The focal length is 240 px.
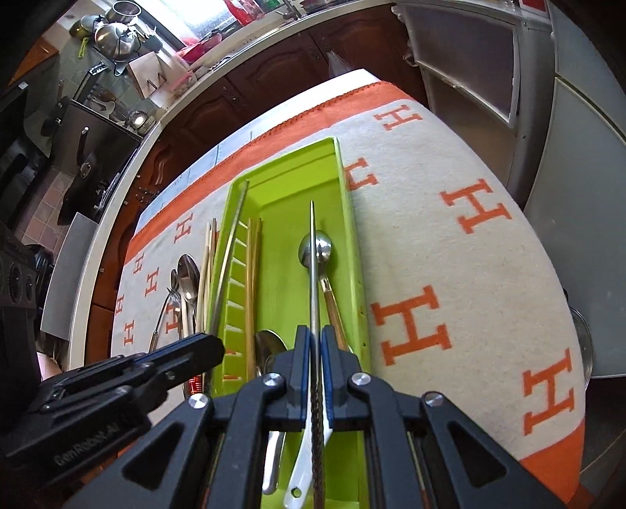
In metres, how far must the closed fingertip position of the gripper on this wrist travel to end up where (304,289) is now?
0.069

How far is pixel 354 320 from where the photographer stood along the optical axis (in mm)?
119

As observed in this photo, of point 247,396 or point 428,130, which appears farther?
point 428,130

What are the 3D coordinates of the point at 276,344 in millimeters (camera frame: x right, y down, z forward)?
(-29, 56, 174)

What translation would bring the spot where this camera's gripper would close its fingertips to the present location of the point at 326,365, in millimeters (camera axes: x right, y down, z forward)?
(4, 2, -39)

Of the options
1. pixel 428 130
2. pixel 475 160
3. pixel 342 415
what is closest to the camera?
pixel 342 415

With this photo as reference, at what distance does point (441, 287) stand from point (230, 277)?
0.168 metres

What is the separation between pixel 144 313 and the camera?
32.0 cm

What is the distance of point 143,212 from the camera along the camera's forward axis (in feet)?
1.771

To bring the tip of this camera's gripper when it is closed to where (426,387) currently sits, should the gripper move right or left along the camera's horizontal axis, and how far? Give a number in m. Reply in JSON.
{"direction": "right", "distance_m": 0.071}

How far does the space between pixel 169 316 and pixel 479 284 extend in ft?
1.122

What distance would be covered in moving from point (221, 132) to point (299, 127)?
0.806 metres

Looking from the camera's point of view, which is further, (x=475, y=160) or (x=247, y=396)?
(x=475, y=160)

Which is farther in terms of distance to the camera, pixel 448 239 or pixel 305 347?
pixel 448 239

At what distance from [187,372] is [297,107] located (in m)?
0.414

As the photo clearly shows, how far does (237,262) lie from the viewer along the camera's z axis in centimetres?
21.0

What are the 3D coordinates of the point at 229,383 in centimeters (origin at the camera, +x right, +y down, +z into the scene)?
(-6.6, 8.8, 16.4)

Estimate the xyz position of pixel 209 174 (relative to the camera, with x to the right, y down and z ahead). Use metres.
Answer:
(-0.188, -0.172, 0.377)

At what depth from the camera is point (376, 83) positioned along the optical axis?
27.4 centimetres

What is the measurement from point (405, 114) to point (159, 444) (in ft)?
1.085

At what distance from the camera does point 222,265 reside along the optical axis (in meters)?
0.192

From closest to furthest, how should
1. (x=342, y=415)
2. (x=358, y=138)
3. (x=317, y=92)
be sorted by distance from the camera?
(x=342, y=415)
(x=358, y=138)
(x=317, y=92)

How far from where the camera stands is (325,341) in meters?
0.108

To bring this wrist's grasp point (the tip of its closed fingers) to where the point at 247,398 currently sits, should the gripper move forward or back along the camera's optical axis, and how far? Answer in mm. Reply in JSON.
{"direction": "back", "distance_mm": 61}

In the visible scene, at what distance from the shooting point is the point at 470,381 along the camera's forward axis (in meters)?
0.114

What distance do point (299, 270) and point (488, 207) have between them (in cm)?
16.7

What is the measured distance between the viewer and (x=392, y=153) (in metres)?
0.209
